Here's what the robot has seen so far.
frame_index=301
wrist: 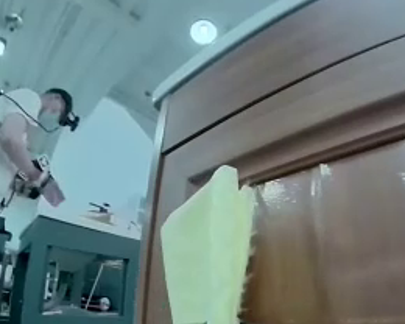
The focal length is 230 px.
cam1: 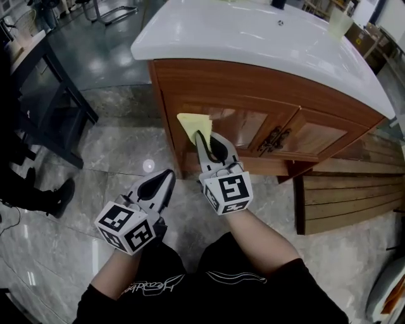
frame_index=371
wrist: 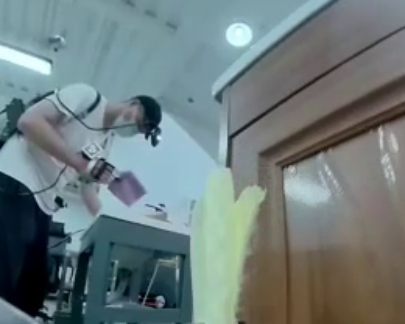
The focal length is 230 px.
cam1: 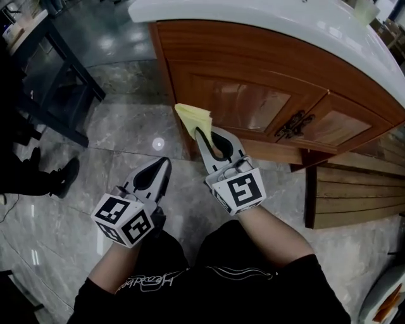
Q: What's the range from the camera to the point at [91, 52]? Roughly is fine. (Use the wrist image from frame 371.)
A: 2.63 m
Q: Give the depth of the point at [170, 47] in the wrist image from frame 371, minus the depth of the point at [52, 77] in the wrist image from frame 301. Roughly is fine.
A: -0.44 m
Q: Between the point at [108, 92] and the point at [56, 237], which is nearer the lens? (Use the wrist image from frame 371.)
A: the point at [56, 237]
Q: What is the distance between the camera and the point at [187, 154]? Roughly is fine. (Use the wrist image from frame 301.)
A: 0.17 m
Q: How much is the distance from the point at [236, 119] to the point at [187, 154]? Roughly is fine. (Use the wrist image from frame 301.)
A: 0.05 m
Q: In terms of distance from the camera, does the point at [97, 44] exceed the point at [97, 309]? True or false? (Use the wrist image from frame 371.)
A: true
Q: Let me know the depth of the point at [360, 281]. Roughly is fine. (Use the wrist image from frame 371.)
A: 0.08 m
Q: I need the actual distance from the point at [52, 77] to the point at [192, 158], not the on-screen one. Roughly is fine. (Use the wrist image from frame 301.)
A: 3.48 m
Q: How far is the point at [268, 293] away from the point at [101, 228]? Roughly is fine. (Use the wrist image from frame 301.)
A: 0.80 m
